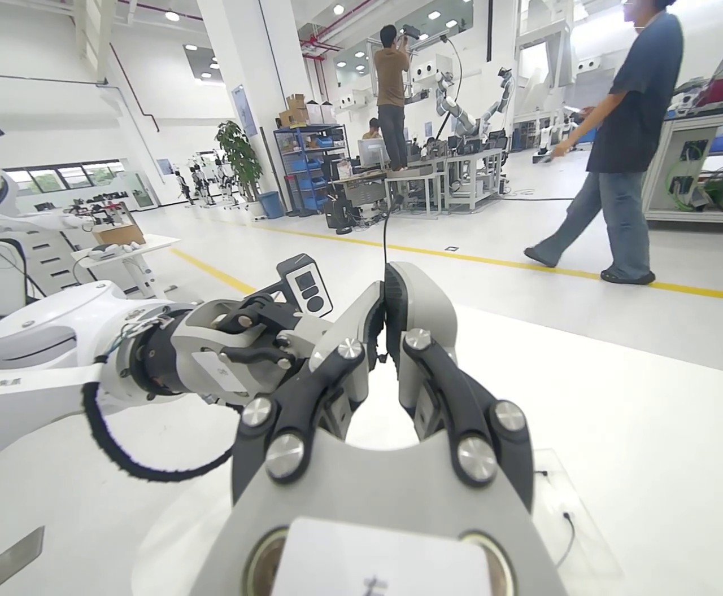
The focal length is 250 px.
Query: Is the camera closer to the spot at pixel x=329, y=119 than to the spot at pixel x=635, y=345?
A) Yes
B) No
Result: B
Query: Is the camera closer to the spot at pixel x=606, y=511 than to the spot at pixel x=674, y=27?
A) No
B) Yes
Result: B
Query: Is the camera closer to the spot at pixel x=522, y=308 than to the spot at pixel x=425, y=193?
A) Yes
B) No
Result: A
Query: What's the distance to the spot at pixel x=658, y=241 from the camera position?
A) 2.2m
B) 3.2m
Result: A
Query: Please compute the straight-line distance between the spot at pixel x=425, y=193 and the spot at pixel x=658, y=241.
A) 5.2m
B) 9.9m
C) 2.8m
D) 1.5m
Result: C
Query: What is the direct line distance between the spot at pixel x=606, y=511 and the spot at pixel x=674, y=27?
A) 3.4m
B) 2.0m
C) 5.8m
Result: B
